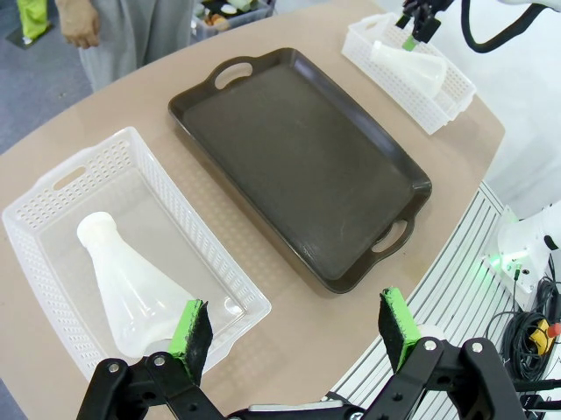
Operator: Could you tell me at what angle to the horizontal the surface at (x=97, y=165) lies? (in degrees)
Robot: 86
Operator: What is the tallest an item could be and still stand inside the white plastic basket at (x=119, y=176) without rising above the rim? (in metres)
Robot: 0.076
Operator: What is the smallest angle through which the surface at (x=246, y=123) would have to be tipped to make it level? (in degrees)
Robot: 1
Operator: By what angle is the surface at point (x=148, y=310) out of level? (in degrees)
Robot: 39
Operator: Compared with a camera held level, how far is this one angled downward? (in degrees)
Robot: 64
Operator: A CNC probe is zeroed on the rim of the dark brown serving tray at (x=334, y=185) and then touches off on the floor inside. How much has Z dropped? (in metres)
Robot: 0.024
